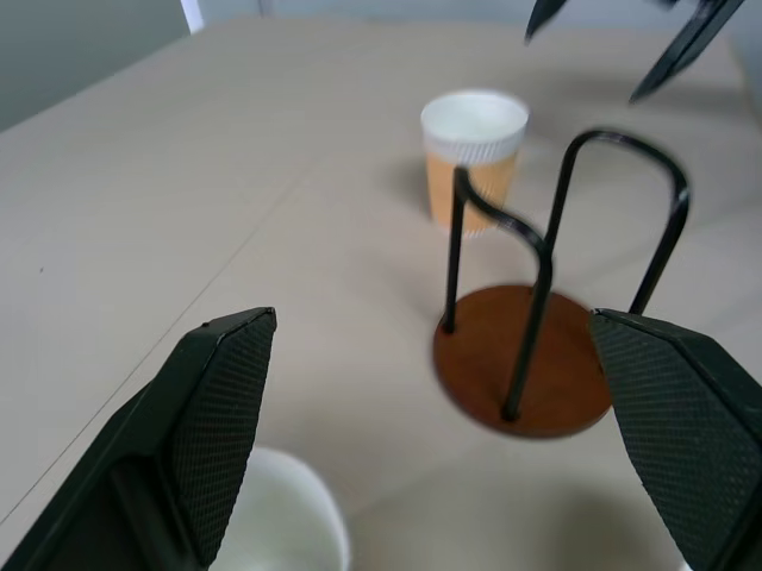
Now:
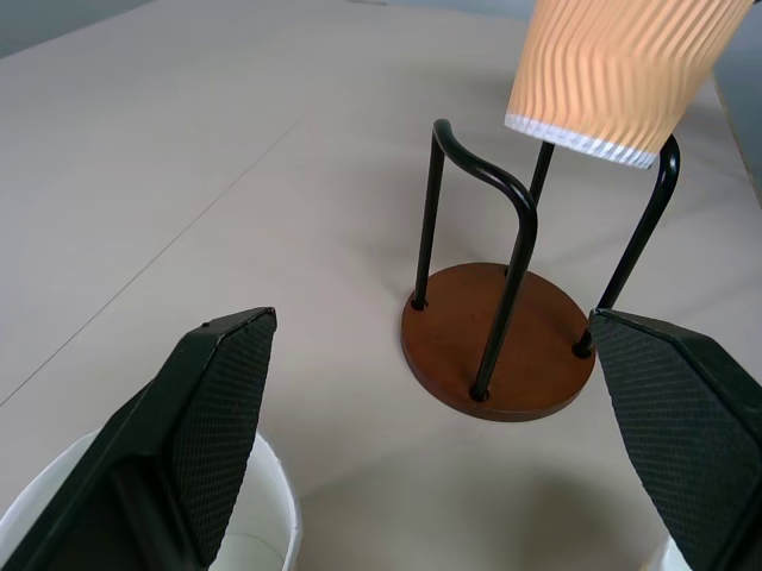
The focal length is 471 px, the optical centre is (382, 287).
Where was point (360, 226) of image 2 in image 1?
[390, 252]
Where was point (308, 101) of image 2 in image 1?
[335, 128]
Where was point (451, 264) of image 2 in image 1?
[479, 287]
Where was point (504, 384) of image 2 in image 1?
[533, 405]
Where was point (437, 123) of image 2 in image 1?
[456, 170]
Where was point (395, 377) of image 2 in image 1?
[429, 399]
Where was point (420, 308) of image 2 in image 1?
[451, 331]
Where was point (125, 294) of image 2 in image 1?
[176, 326]
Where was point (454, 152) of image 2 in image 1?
[473, 199]
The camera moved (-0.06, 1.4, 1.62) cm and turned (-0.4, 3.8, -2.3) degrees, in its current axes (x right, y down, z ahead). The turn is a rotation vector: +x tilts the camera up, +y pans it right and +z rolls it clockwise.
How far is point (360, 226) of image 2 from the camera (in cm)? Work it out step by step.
In image 1: (390, 252)
Lens distortion: small
Corrected for the turn = (390, 252) rotated by (0.4, -3.8, 2.3) degrees = (360, 248)
Disparity in y = 248 - 226 = 22 px
Pixels from centre = 248 - 287 = -39 px
Depth = (focal length * move down - pixels from centre * move ahead) / disparity = (471 * 1.4 - (-39) * 1.62) / 22 = (659.4 - (-63.18)) / 22 = 722.58 / 22 = 32.8 cm
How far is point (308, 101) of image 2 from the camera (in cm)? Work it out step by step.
In image 1: (335, 128)
Lens distortion: small
Corrected for the turn = (335, 128) rotated by (0.4, -3.8, 2.3) degrees = (310, 121)
Disparity in y = 121 - 101 = 20 px
Pixels from centre = 121 - 287 = -166 px
Depth = (focal length * move down - pixels from centre * move ahead) / disparity = (471 * 1.4 - (-166) * 1.62) / 20 = (659.4 - (-268.92)) / 20 = 928.32 / 20 = 46.4 cm
